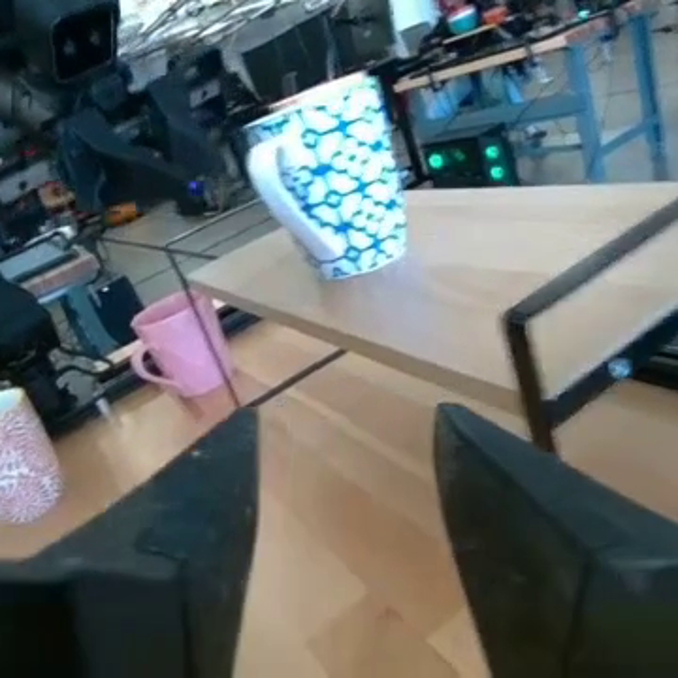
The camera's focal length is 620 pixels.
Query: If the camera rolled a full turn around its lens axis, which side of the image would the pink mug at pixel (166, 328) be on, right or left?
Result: Left
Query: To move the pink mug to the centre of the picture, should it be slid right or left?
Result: Right
